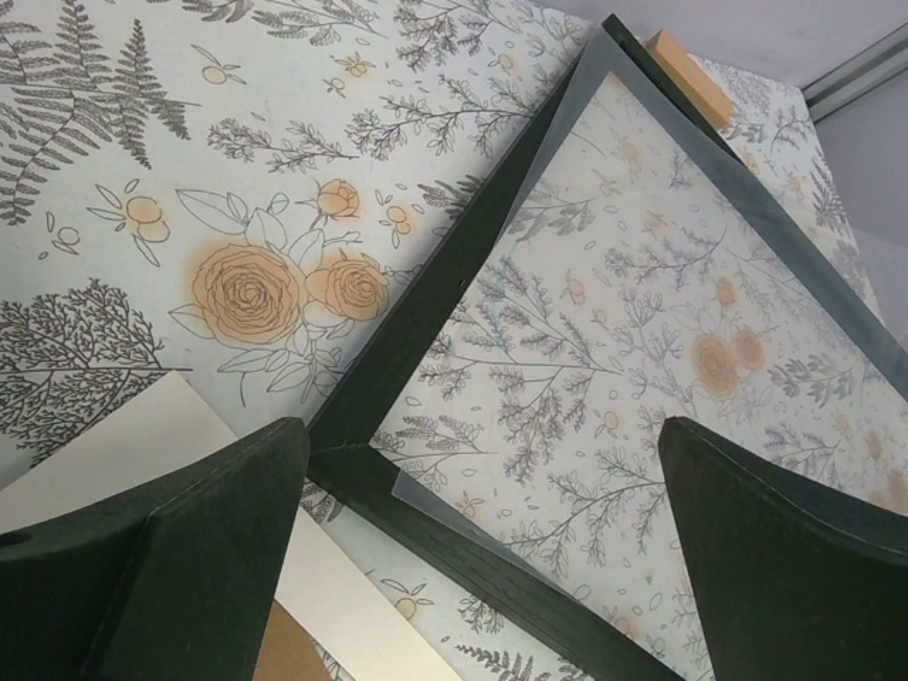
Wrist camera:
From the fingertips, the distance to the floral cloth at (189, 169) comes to 15.5 centimetres.
